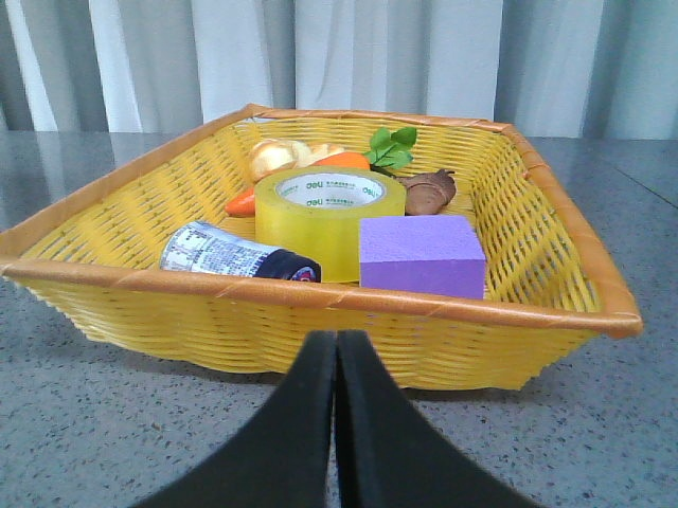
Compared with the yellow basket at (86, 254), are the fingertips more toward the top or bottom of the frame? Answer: bottom
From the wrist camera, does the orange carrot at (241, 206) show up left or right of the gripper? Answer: left
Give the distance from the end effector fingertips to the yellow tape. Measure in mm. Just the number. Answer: 227
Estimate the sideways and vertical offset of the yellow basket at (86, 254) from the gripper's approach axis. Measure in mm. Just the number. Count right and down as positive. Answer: [-143, 38]
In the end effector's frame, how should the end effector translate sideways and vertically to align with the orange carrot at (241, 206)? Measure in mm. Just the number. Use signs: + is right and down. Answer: [-85, 56]
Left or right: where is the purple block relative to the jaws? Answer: right
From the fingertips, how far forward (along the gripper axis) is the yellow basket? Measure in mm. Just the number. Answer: 172
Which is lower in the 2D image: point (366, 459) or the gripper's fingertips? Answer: point (366, 459)
